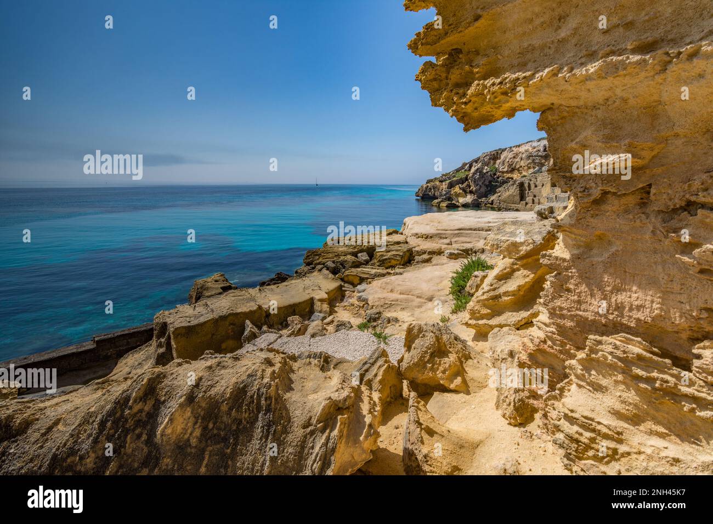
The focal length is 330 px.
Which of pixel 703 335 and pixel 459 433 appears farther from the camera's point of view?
pixel 459 433

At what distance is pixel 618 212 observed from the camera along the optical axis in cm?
334

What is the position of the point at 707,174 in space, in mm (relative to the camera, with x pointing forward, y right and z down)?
(2785, 2964, -739)

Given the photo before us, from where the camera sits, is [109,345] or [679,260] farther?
[109,345]

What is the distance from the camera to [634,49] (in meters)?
2.89

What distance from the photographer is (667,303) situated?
9.86 feet

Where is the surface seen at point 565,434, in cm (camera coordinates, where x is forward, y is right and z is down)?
(337, 213, 177)

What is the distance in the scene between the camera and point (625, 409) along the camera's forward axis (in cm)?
304

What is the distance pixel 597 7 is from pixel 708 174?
1.87 metres

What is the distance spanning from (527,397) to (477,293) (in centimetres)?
291

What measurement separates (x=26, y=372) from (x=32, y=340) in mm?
4966

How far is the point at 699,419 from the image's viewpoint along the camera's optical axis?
269 cm

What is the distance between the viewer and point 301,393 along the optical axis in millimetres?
3303

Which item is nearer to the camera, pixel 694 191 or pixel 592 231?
pixel 694 191

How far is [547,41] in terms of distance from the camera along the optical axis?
347cm

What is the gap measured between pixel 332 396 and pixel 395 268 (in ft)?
38.2

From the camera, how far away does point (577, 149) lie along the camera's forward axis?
343 centimetres

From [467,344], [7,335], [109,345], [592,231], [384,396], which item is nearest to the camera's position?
[592,231]

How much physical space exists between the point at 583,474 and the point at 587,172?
294cm

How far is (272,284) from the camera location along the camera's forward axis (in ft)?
48.0

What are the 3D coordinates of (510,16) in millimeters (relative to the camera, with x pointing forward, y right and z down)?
(3682, 1725, -2748)

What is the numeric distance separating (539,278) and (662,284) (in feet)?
9.43

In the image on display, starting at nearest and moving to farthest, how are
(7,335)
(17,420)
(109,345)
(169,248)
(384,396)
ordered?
(17,420) → (384,396) → (109,345) → (7,335) → (169,248)
